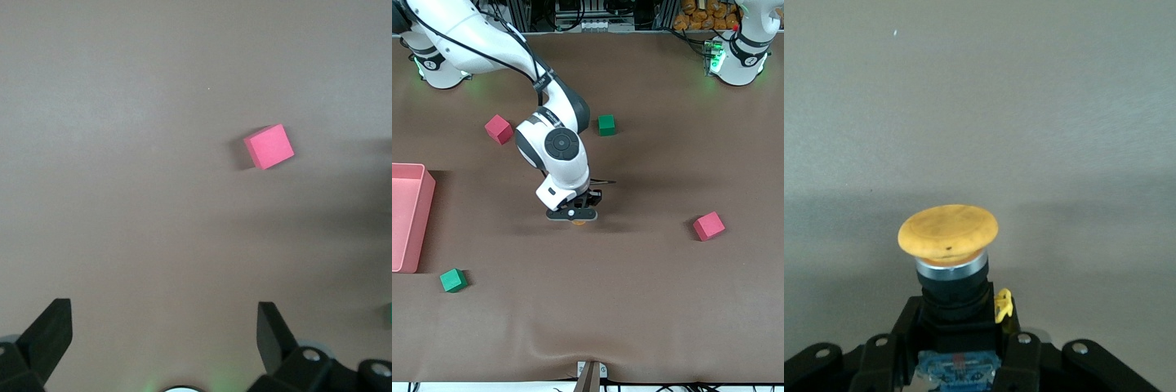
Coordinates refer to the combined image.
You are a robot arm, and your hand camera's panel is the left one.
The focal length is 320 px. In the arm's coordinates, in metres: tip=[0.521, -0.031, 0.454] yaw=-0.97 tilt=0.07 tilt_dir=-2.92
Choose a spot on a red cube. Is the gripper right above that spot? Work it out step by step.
Red cube: pixel (269, 147)
Where the gripper would land: (185, 195)
Gap right in the image ≈ 0.146 m
Gap up in the image ≈ 0.091 m
Image right, in the arm's axes = (cos(yaw), sin(yaw)) = (cos(-0.97), sin(-0.97)) = (0.565, -0.825)
Image up, in the arm's axes = (-sin(yaw), cos(yaw)) = (0.825, 0.565)
Move = gap right · image right + gap up · image up = 0.146 · (0.565, -0.825) + 0.091 · (0.825, 0.565) = (0.158, -0.069) m
Target = tip + move = (0.521, -0.031) + (0.158, -0.069) = (0.679, -0.100) m
Distance to move = √(0.158² + (-0.069)²) = 0.172 m
Lined up (within 0.02 m)? 0.172 ≥ 0.02, so no
